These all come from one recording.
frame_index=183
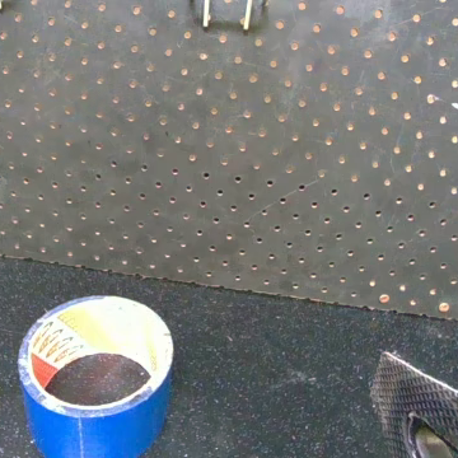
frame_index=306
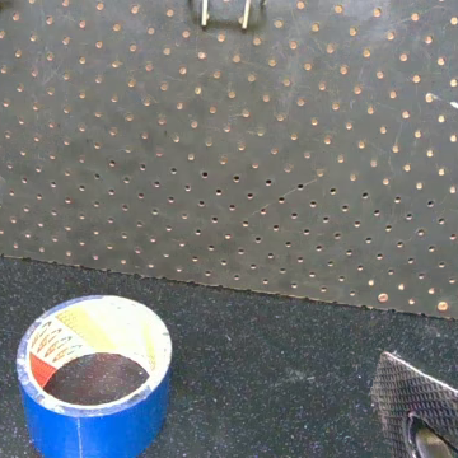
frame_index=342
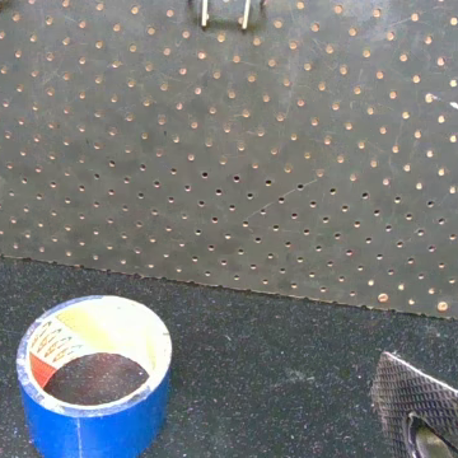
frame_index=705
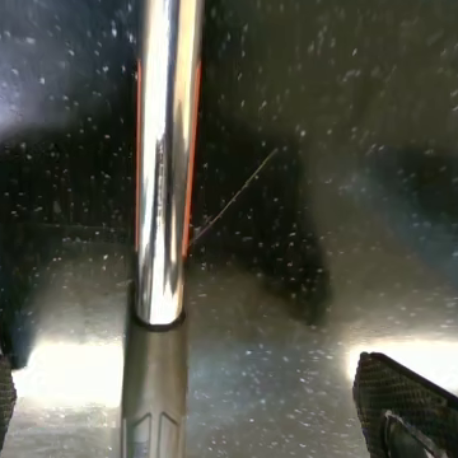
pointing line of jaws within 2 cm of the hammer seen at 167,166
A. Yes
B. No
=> B
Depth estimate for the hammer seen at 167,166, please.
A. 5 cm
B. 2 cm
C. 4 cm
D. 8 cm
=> D
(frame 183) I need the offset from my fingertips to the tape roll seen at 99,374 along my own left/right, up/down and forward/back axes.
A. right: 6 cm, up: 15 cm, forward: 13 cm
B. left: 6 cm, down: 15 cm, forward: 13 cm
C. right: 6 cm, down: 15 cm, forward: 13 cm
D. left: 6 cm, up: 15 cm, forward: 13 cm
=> B
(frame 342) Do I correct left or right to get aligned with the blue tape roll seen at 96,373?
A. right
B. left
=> B
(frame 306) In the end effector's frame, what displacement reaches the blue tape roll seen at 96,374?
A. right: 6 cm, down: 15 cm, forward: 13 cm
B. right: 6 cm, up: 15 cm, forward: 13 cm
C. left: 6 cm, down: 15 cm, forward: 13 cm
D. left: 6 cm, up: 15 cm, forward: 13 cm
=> C
